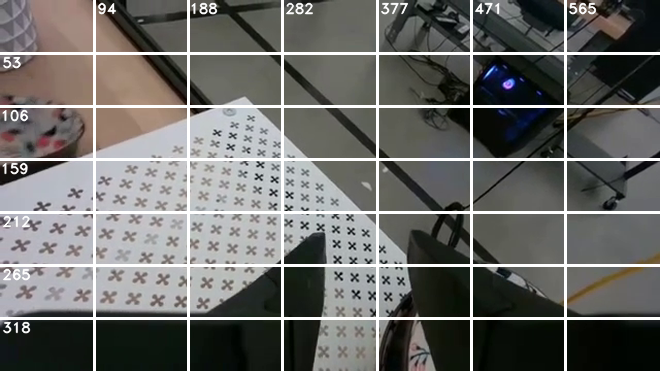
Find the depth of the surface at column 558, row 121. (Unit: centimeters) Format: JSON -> {"answer_cm": 233.5}
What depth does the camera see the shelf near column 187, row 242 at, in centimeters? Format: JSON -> {"answer_cm": 19.3}
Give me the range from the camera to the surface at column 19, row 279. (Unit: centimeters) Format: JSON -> {"answer_cm": 15.6}
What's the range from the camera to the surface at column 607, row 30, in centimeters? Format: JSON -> {"answer_cm": 173.7}
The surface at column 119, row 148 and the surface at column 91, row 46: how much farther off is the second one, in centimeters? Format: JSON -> {"answer_cm": 21.9}
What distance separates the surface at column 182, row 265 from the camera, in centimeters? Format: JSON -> {"answer_cm": 18.5}
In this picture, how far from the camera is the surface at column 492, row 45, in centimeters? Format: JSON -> {"answer_cm": 232.9}
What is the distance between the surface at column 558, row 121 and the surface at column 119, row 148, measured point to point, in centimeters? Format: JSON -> {"answer_cm": 278.0}
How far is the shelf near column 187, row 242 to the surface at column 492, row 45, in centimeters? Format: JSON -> {"answer_cm": 266.4}
